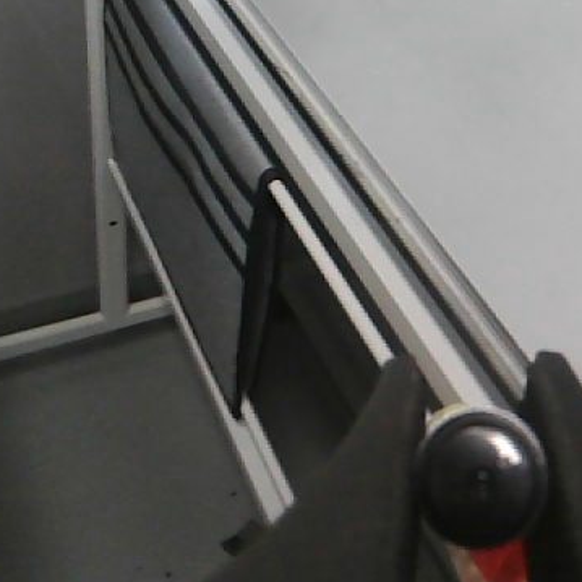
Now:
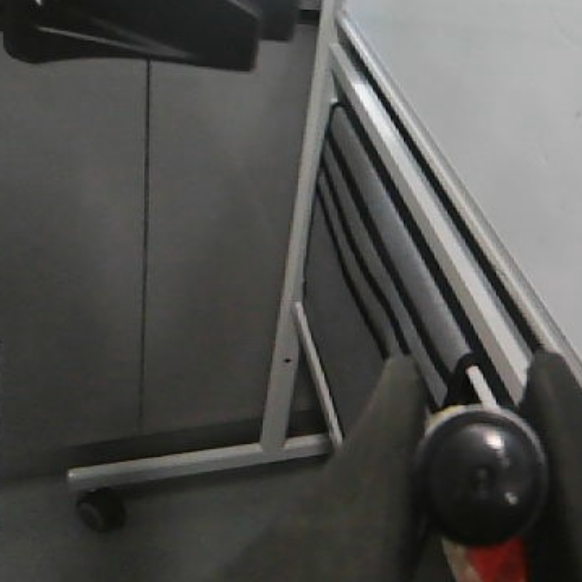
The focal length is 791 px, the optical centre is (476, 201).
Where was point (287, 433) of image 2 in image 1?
[129, 299]
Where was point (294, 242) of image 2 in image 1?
[94, 93]
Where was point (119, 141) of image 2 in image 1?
out of view
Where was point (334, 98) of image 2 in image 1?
out of view
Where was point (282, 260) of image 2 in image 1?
[87, 115]
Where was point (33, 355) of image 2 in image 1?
out of view
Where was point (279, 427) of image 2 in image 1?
[119, 294]
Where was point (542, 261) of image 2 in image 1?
[318, 50]
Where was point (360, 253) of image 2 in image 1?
[156, 88]
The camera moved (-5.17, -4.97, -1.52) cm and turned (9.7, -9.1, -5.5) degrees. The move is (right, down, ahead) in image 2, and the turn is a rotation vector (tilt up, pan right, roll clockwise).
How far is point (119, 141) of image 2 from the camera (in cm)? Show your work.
In image 1: out of view, so can't triangulate
Estimated depth ~ 89.2 cm
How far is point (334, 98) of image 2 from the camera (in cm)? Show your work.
In image 1: out of view, so can't triangulate
Estimated depth ~ 90.1 cm
